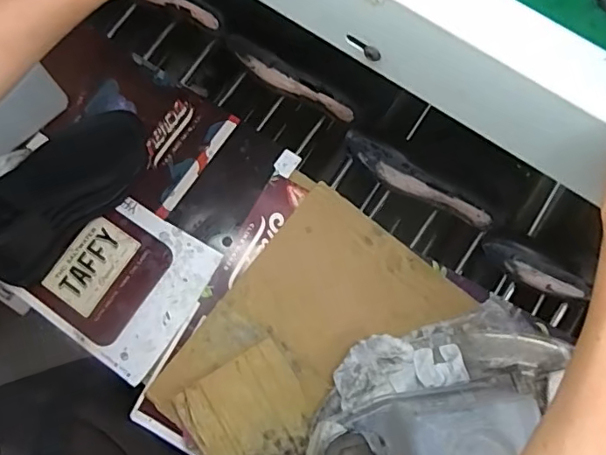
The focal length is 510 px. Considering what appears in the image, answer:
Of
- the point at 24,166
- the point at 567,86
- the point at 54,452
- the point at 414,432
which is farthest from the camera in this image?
the point at 24,166

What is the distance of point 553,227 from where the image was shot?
0.580 meters

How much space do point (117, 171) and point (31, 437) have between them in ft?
0.920

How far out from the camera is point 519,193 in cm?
62.4

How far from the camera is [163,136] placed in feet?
2.066

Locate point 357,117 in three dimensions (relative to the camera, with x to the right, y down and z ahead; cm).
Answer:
(7.0, -14.2, 66.2)

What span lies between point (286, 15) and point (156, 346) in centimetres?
38.1

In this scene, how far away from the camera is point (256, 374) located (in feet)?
1.843

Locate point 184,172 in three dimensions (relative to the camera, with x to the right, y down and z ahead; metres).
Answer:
(-0.147, -0.068, 0.618)

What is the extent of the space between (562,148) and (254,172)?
0.366 meters

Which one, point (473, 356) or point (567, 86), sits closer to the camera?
point (567, 86)

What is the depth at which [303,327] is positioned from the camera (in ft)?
1.913

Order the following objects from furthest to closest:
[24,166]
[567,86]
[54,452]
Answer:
[24,166], [54,452], [567,86]

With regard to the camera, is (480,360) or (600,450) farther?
(480,360)

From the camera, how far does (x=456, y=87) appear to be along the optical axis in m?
0.348

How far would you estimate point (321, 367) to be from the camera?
1.900 feet

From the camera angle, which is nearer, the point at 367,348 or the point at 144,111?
the point at 367,348

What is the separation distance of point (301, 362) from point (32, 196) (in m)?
0.341

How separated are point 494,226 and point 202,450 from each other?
0.428 meters

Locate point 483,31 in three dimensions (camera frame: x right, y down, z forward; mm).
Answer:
(104, -113, 299)

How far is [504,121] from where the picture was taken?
1.141ft

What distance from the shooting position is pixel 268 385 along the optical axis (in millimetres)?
566

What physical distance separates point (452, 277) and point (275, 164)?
25.2 centimetres
